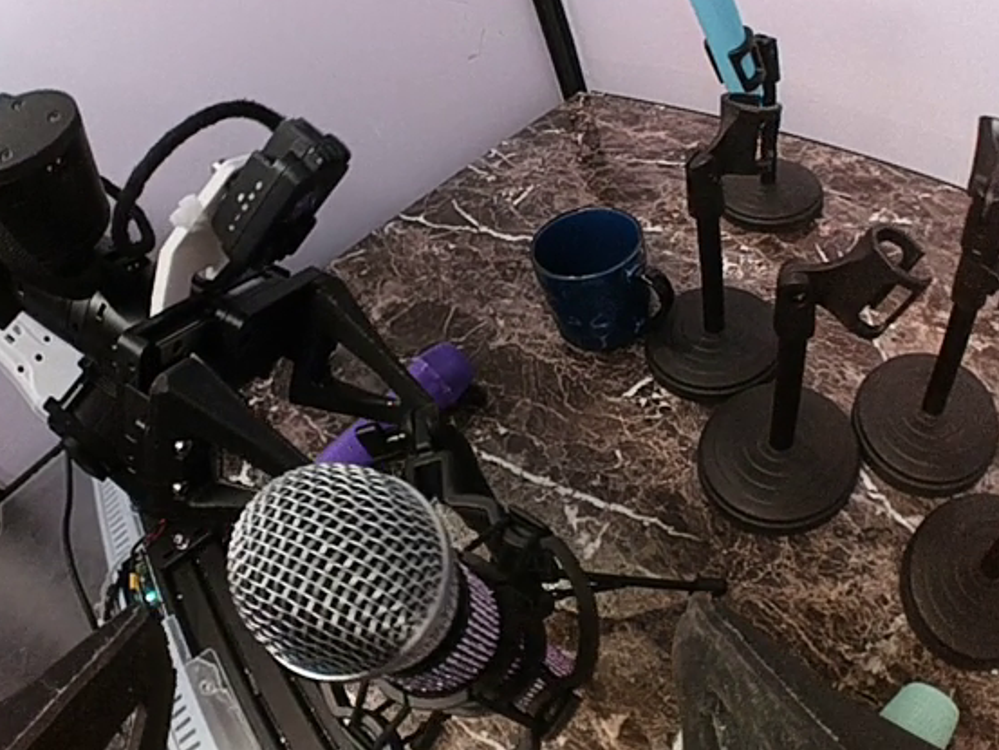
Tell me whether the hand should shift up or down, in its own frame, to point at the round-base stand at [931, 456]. down
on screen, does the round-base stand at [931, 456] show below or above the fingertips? above
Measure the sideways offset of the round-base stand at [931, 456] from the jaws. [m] 0.315 to the right
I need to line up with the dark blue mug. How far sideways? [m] 0.127 to the right
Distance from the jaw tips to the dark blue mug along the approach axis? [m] 0.340
